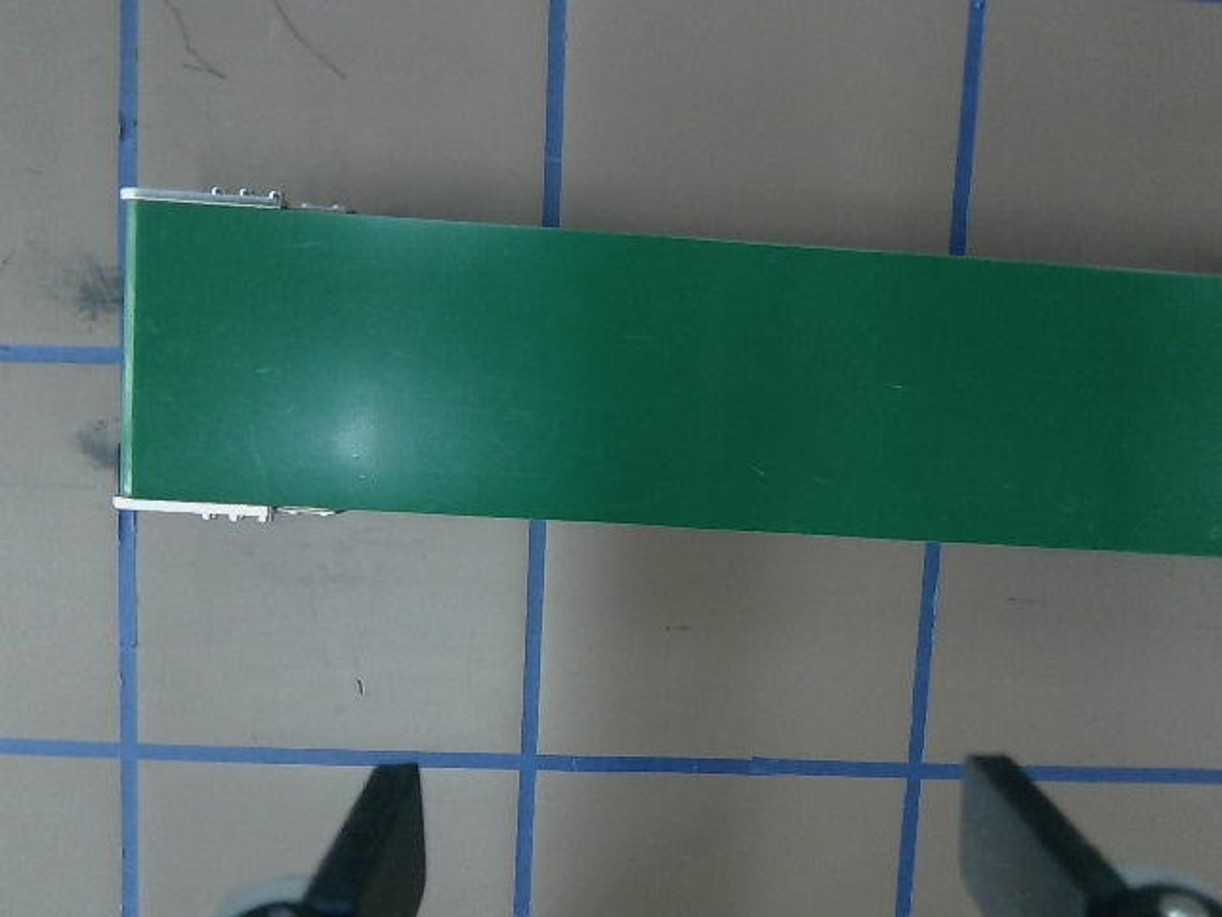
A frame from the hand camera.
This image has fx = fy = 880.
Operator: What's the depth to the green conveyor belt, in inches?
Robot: 17.4 in.
